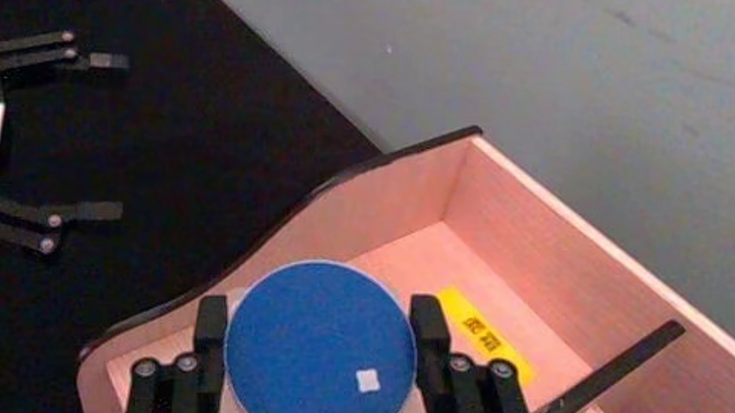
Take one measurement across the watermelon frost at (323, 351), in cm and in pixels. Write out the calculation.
Physical size ~ 4.7 cm
Opposite edges: (226, 351), (415, 351)
Size in pixels = 415 - 226 = 189 px
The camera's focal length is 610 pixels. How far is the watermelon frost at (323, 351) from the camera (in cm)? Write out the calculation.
Depth = focal length * physical size / size in pixels = 610 * 4.7 / 189 = 15.2 cm
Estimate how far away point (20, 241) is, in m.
0.234
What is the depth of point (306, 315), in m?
0.153
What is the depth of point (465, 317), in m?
0.259
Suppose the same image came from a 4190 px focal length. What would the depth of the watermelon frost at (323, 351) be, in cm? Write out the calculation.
Depth = focal length * physical size / size in pixels = 4190 * 4.7 / 189 = 104.2 cm
